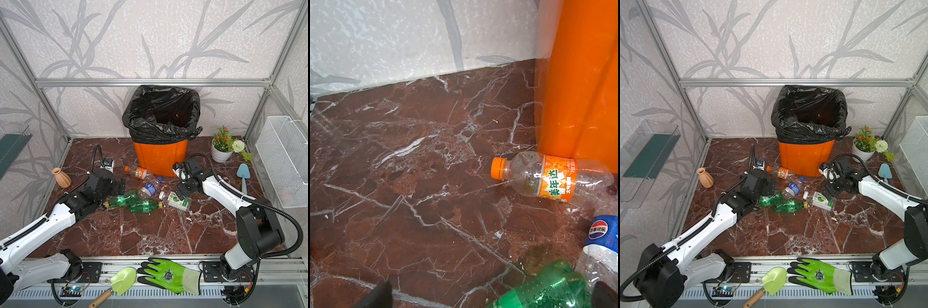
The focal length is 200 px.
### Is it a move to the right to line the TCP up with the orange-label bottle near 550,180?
Yes.

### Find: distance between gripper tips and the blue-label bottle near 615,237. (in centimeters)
About 19.6 cm.

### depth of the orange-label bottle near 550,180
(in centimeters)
About 26.1 cm.

